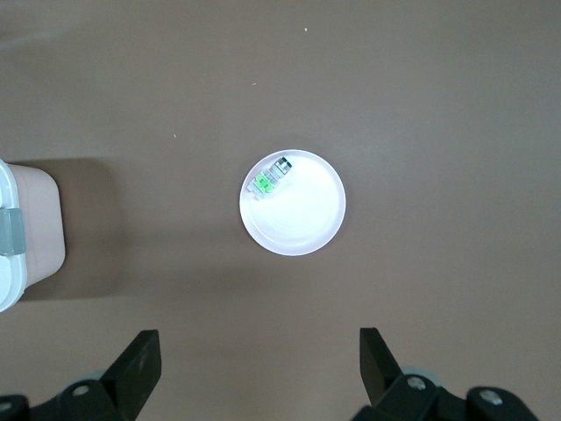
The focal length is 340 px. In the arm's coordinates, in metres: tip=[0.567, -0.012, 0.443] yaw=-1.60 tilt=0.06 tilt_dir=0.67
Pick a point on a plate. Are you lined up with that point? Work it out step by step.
Plate: at (294, 221)
Where the gripper would land: (284, 228)
Gap right in the image ≈ 0.019 m
Gap up in the image ≈ 0.013 m
Image right, in the arm's axes = (cos(yaw), sin(yaw)) = (cos(-1.60), sin(-1.60)) = (-0.029, -1.000)
Image up, in the arm's axes = (-sin(yaw), cos(yaw)) = (1.000, -0.029)
Move = gap right × image right + gap up × image up = 0.019 × (-0.029, -1.000) + 0.013 × (1.000, -0.029) = (0.012, -0.019) m
New position = tip + move = (0.567, -0.012) + (0.012, -0.019) = (0.579, -0.031) m
Distance to move = √(0.012² + (-0.019)²) = 0.022 m
Lined up (within 0.02 m)? 0.022 ≥ 0.02, so no
